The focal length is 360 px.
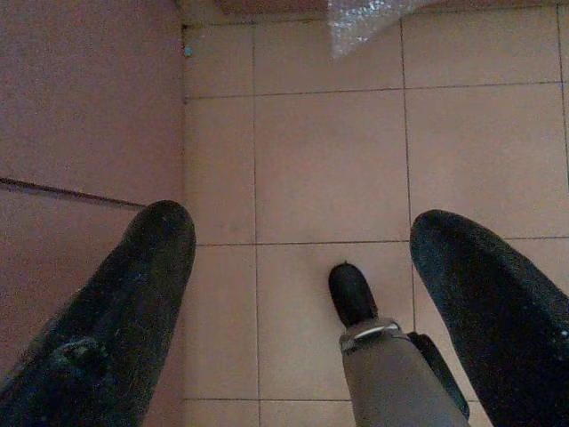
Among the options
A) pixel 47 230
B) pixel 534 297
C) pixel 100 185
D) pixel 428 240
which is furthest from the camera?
pixel 100 185

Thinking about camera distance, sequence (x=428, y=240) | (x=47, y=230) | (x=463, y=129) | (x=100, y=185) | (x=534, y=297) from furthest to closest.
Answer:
(x=463, y=129), (x=100, y=185), (x=47, y=230), (x=428, y=240), (x=534, y=297)

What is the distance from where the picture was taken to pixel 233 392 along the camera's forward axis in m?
0.678

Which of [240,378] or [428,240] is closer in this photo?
[428,240]

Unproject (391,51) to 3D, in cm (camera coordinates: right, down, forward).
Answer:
(20.0, -31.1, 67.7)

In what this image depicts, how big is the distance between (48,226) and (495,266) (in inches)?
13.31

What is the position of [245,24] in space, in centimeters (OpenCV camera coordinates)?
(-8.0, -37.7, 70.8)

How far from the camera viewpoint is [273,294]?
26.76 inches

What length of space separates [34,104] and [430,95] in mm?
626

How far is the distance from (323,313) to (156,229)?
0.622 m

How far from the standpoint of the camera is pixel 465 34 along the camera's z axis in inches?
26.42

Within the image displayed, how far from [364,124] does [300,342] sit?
0.429 metres

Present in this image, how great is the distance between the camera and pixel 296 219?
2.244 feet

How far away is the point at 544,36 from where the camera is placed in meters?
0.661

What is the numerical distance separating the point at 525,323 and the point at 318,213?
0.620 metres

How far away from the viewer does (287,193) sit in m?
0.687

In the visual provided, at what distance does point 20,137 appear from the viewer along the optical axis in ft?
0.910

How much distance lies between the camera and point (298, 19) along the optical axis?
696mm

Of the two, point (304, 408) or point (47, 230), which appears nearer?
point (47, 230)

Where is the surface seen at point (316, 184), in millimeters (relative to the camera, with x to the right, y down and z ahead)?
(57, -57, 683)

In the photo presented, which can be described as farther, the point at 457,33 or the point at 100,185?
the point at 457,33

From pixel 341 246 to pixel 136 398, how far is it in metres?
0.621

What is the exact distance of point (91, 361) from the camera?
0.056 m
